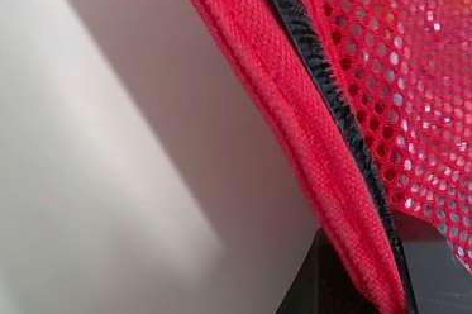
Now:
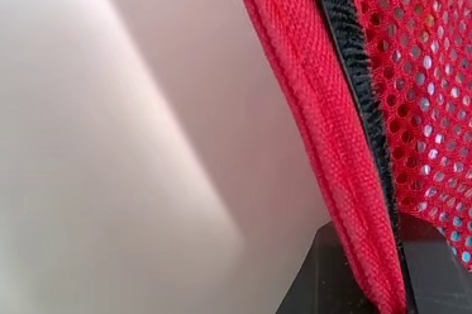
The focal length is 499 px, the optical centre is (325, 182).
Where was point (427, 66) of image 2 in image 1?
moved
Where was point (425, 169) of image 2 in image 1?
moved
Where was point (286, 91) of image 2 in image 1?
moved
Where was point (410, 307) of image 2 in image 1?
on the gripper
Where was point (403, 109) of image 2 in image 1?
moved
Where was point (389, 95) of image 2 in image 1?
moved
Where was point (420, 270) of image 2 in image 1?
on the gripper
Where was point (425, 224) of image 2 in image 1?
on the gripper
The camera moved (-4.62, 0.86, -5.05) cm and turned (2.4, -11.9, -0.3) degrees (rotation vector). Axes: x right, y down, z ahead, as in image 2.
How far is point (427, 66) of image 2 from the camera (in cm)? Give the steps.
Same point in image 1: it moved, so can't triangulate
Estimated depth ≈ 9.9 cm
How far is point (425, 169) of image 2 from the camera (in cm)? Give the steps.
Same point in image 1: it moved, so can't triangulate
Estimated depth ≈ 9.7 cm
